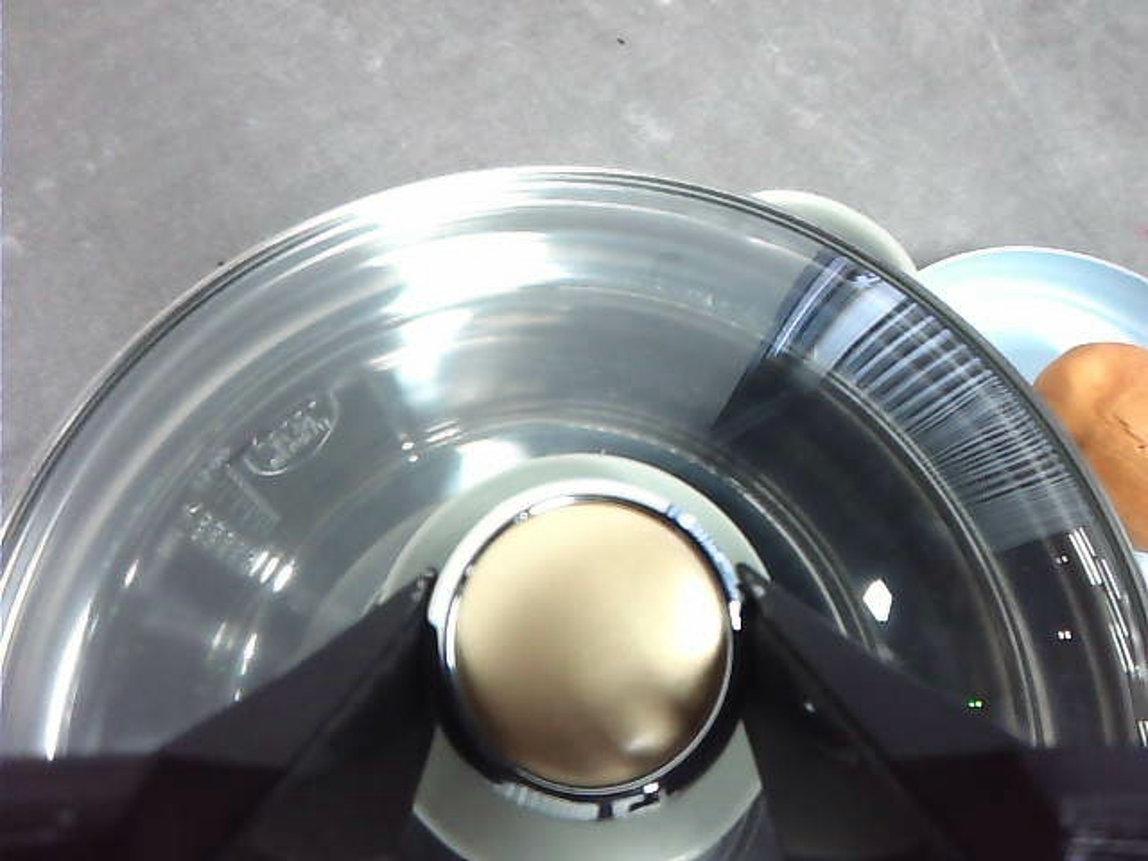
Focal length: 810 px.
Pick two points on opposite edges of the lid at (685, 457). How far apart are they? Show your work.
True span ≈ 21.9 cm
Edges: (44, 466), (1070, 453)
Span in the image = √((1070 − 44)² + (466 − 453)²) = 1026 px
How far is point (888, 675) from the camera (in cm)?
9.4
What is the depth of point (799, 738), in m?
0.10
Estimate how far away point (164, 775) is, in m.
0.06
